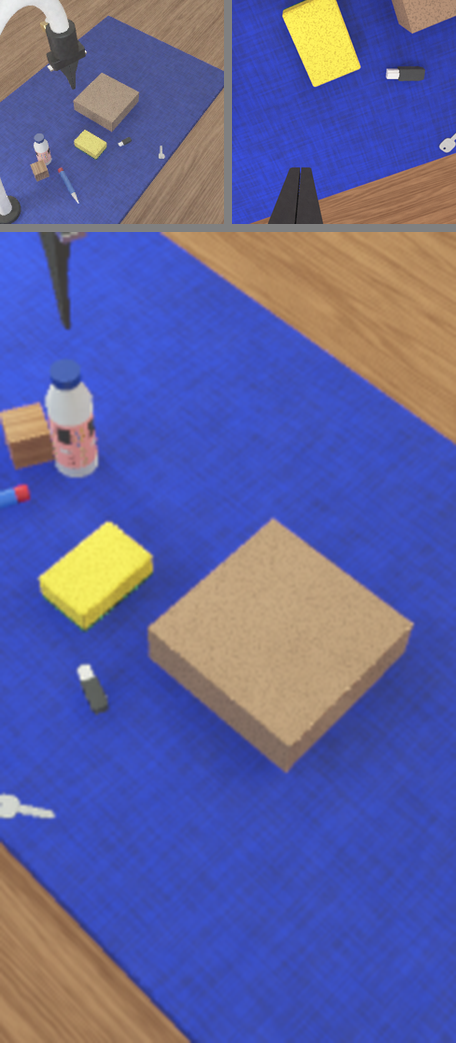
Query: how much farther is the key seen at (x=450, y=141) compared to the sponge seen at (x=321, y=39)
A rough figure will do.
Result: 12 centimeters
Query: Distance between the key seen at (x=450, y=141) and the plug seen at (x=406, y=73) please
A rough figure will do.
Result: 14 centimeters
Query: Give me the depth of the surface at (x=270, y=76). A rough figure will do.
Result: 47 centimeters
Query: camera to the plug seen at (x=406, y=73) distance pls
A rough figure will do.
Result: 48 centimeters
